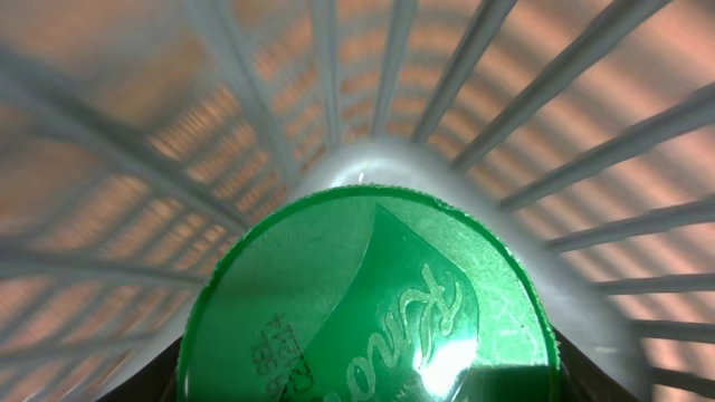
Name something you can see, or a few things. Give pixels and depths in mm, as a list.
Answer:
- green lid (369,302): 67 mm

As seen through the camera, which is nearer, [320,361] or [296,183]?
[320,361]

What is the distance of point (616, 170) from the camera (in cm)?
13.6

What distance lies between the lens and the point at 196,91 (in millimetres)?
95

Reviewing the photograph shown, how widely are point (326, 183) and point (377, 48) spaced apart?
96 millimetres

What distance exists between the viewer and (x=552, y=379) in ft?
0.21

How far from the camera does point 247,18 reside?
9.0 cm

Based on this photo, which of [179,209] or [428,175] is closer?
[179,209]

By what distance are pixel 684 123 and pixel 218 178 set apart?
0.15 metres

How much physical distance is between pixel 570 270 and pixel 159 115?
0.22 metres

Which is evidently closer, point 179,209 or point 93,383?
point 179,209

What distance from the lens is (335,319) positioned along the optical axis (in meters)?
0.07

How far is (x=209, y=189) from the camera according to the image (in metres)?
0.13

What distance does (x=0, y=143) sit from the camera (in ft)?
0.22

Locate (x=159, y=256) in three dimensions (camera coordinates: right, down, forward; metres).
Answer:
(-0.078, 0.021, 0.140)

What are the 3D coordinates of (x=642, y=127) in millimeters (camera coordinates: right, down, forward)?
(91, -24, 115)

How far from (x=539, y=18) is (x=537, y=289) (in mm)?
161

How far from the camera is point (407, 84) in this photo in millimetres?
160
